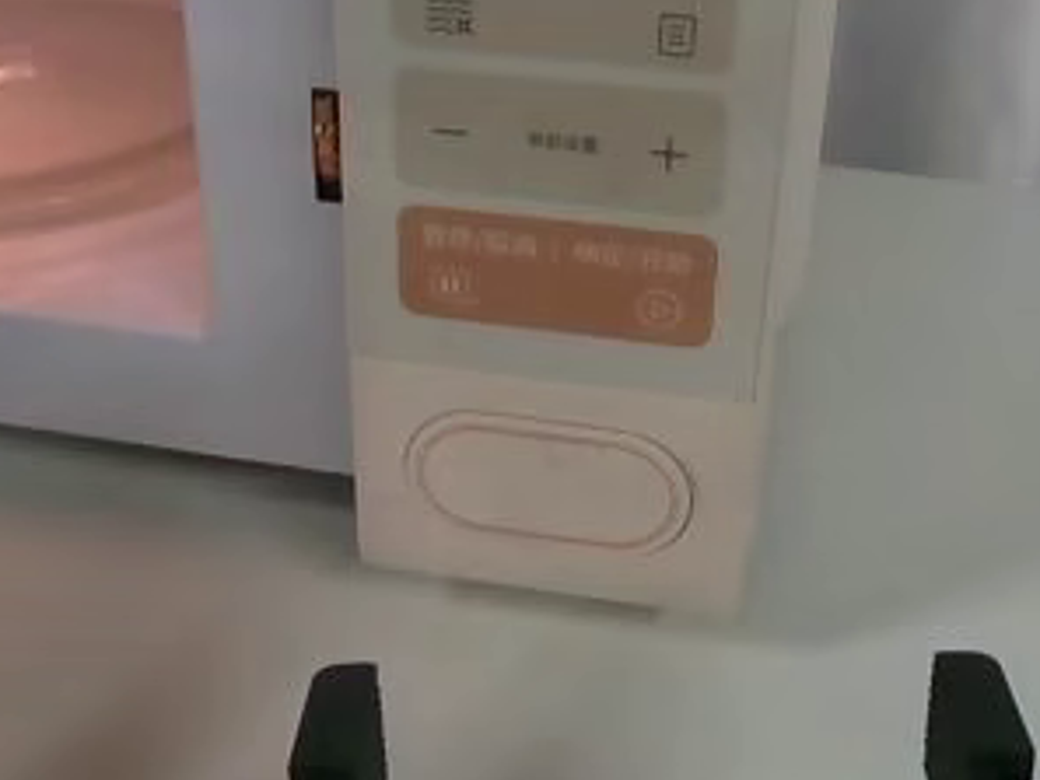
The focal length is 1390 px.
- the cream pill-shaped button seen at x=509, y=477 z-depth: 27.5 centimeters
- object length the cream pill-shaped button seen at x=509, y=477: 5.7 centimeters
